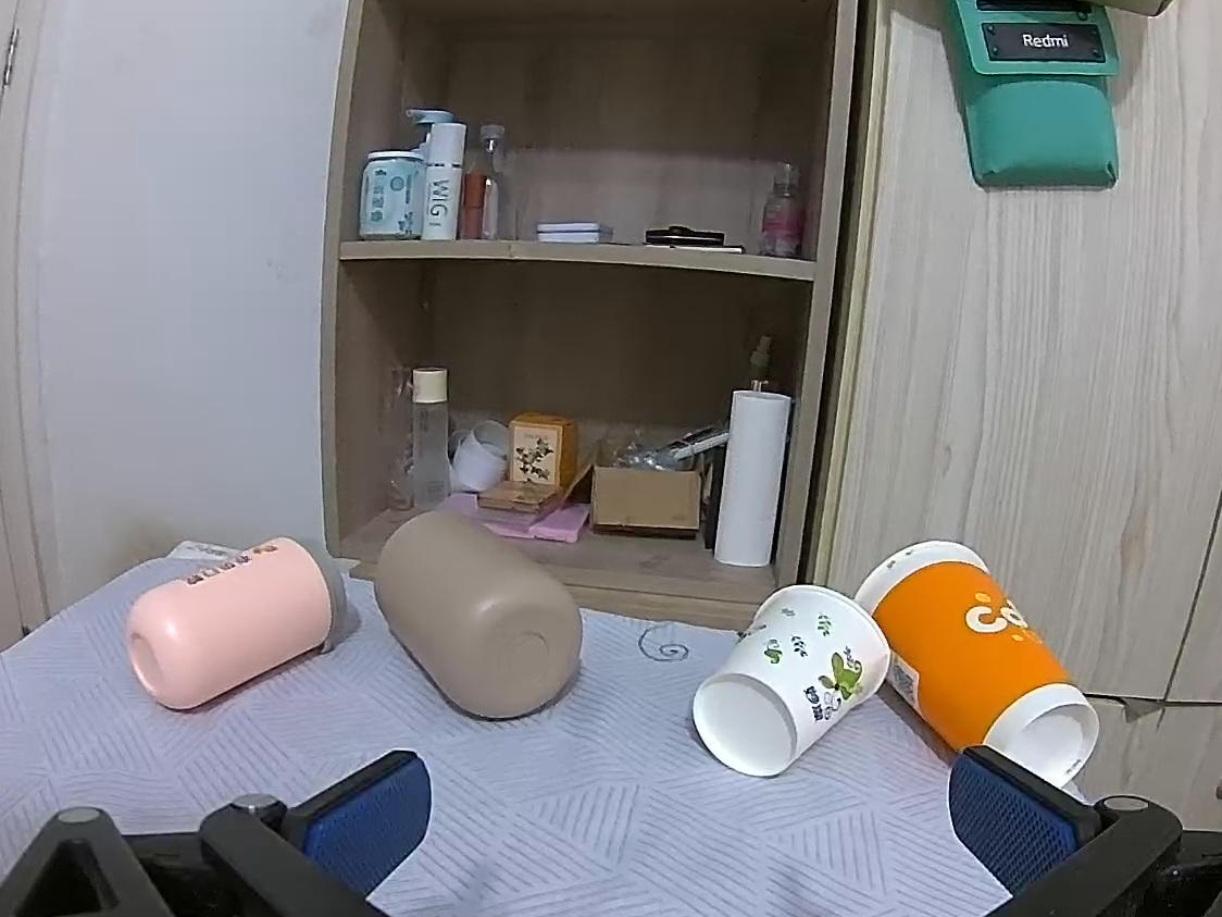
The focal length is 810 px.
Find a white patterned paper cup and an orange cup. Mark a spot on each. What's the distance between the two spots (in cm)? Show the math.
White patterned paper cup: at (813, 656), depth ≈ 35.4 cm
Orange cup: at (970, 666), depth ≈ 35.9 cm
Gap in the image plane ≈ 7.6 cm
Depth gap = 35.9 - 35.4 = 0.5 cm
Total distance = sqrt(gap in the image plane^2 + depth gap^2) = sqrt(7.6^2 + 0.5^2) = 7.6 cm
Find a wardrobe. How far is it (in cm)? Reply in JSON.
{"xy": [1097, 391], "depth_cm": 63.3}
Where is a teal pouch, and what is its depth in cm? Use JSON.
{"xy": [1031, 62], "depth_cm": 50.5}
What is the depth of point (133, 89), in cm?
90.4
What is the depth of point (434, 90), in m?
0.82
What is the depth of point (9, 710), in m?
0.30
